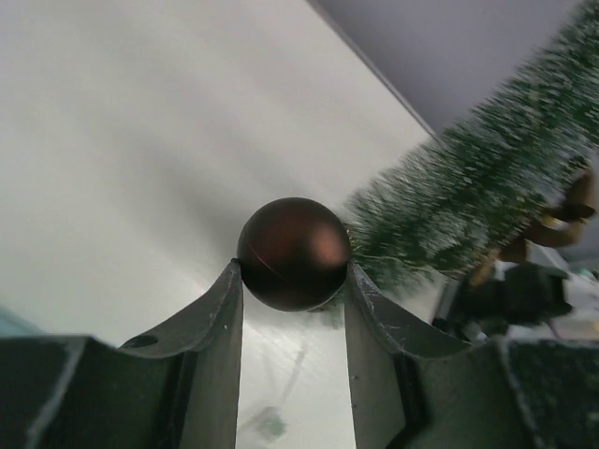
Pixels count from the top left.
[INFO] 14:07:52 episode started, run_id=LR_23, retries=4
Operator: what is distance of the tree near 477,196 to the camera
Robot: 26.8 centimeters
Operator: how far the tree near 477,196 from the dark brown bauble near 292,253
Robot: 19.1 centimeters
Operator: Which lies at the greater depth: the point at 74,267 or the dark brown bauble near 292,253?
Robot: the point at 74,267
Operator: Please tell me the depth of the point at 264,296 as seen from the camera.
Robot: 14.1 centimeters
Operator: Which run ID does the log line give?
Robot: LR_23
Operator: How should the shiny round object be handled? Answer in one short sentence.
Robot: Grip it gently, as it is smooth and could slip or crack.
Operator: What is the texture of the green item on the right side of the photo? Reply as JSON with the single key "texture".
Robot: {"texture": "bristly"}
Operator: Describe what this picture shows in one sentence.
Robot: A gripper with two dark fingers holds a shiny dark brown ball over a pale surface, next to a bristly green artificial tree.
